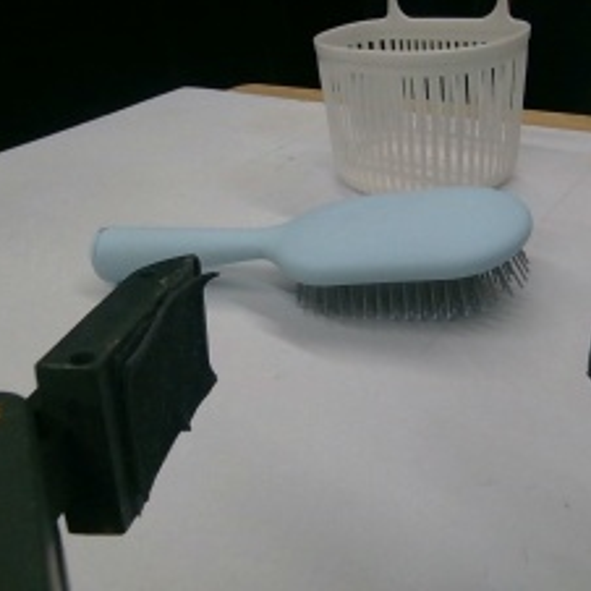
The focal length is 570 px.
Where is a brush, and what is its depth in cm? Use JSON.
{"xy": [411, 257], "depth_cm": 22.9}
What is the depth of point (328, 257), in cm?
24.4
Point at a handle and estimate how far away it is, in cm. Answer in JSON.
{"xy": [129, 247], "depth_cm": 29.4}
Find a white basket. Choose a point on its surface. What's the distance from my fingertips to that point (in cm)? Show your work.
Where the fingertips would meet: pixel (399, 310), depth ≈ 11.2 cm
White basket: pixel (422, 74), depth ≈ 30.4 cm
Forward = object depth - fingertip depth = 30.4 - 11.2 = 19.2 cm
Right of the fingertips ≈ 2.7 cm
Down from the fingertips ≈ -11.5 cm
Straight-line distance = √(forward² + right² + down²) = √(19.2² + 2.7² + (-11.5)²) = 22.5 cm
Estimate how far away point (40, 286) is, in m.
0.320
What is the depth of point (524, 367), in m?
0.225
